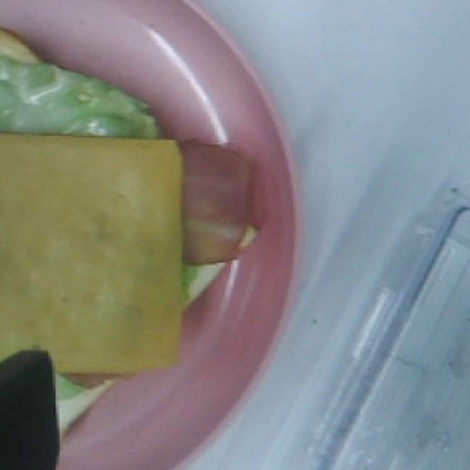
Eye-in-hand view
Are the gripper fingertips closer than 500mm to the plate near [95, 12]? (Y/N)
Y.
